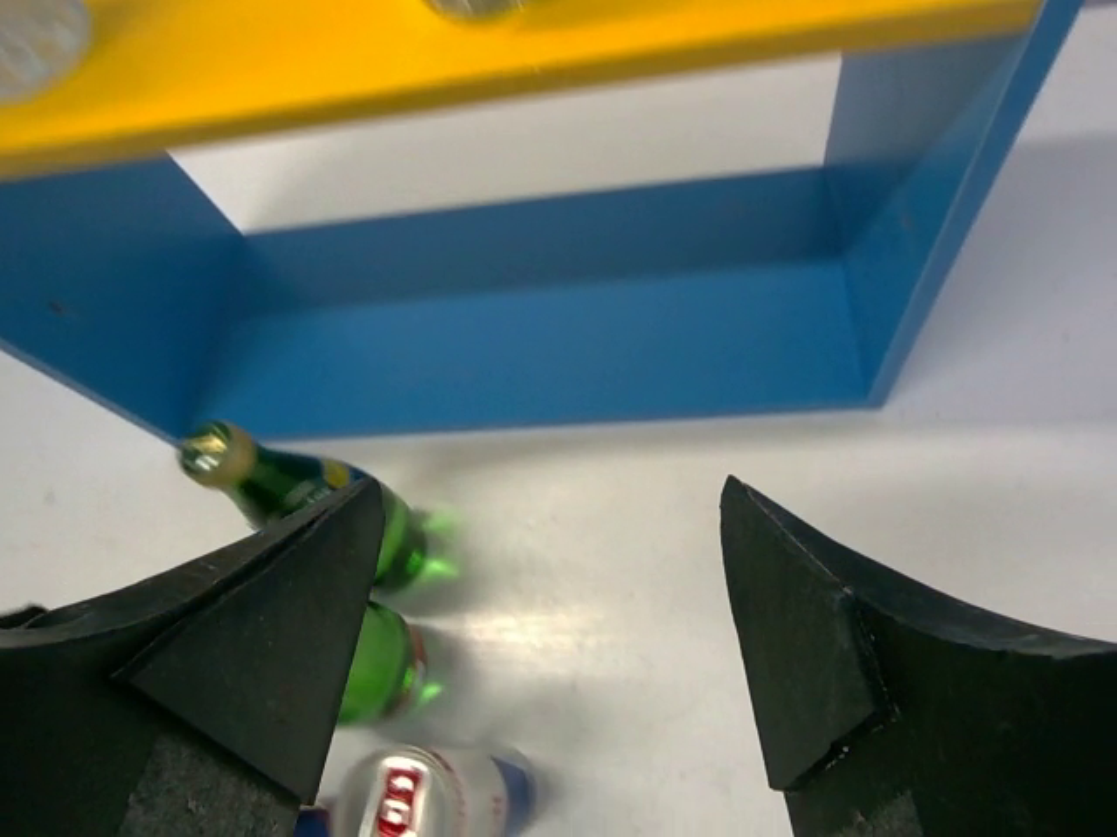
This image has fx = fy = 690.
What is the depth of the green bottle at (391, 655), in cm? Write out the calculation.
Real span ≈ 5.4 cm
Endpoints: (375, 719), (402, 618)
Apparent span = √((402 - 375)² + (719 - 618)²) = 105 px
Depth = focal length × real span / apparent span = 690 × 5.4 / 105 = 35.5 cm
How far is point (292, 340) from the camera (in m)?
0.535
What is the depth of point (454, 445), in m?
0.480
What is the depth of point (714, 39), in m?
0.214
